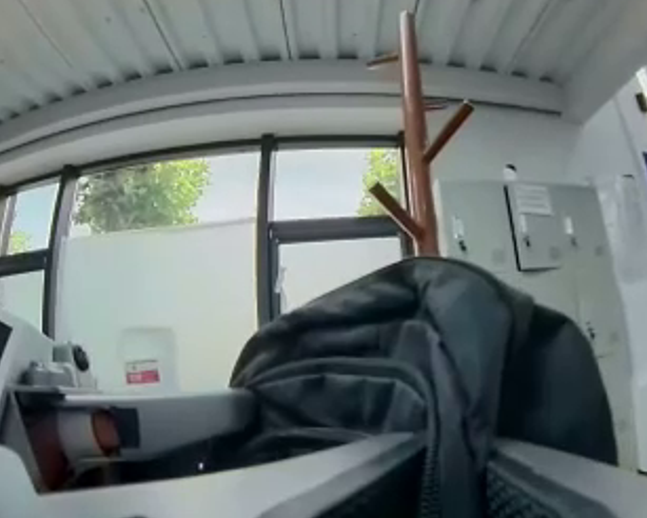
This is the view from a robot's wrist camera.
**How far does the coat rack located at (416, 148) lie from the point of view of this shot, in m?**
0.404

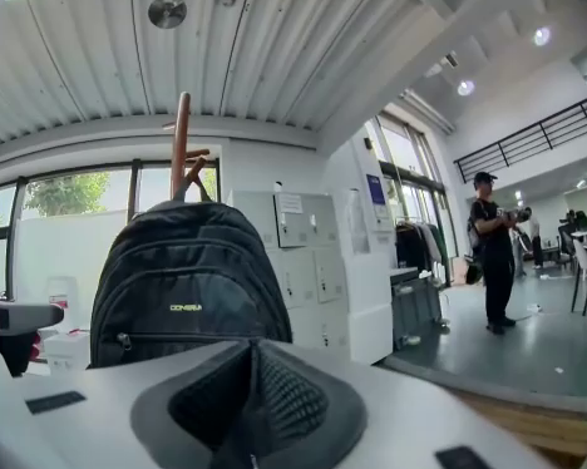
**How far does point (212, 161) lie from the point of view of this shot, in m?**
2.008

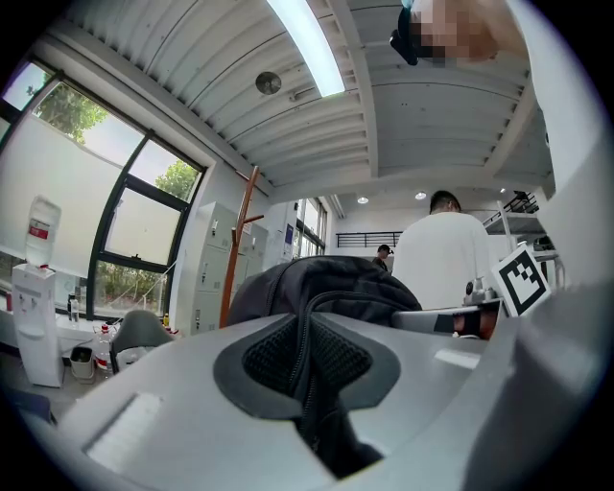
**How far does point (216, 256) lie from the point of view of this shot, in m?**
1.327

